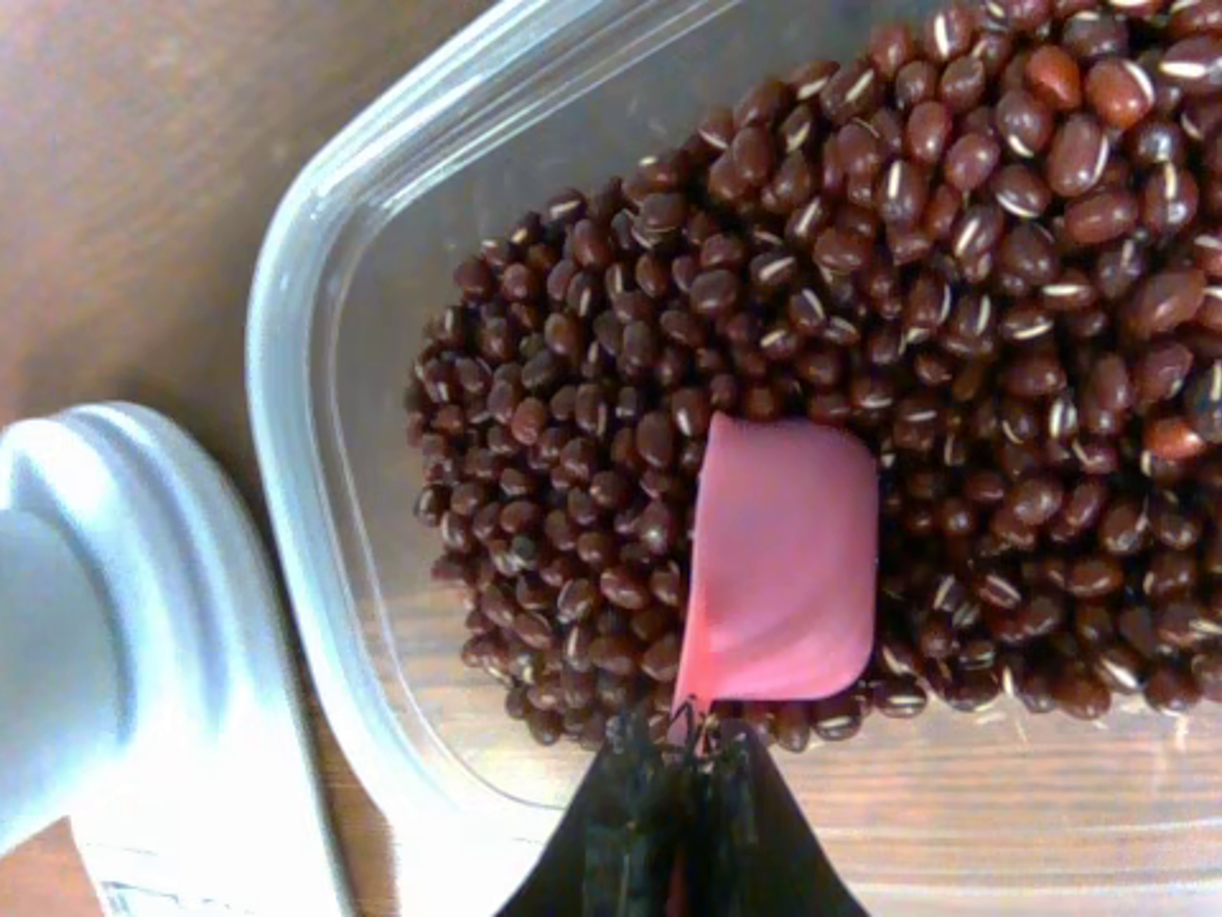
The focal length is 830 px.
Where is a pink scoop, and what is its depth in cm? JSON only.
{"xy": [785, 551], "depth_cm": 10.3}
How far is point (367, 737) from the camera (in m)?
0.134
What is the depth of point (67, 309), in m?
0.332
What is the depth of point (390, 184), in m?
0.121
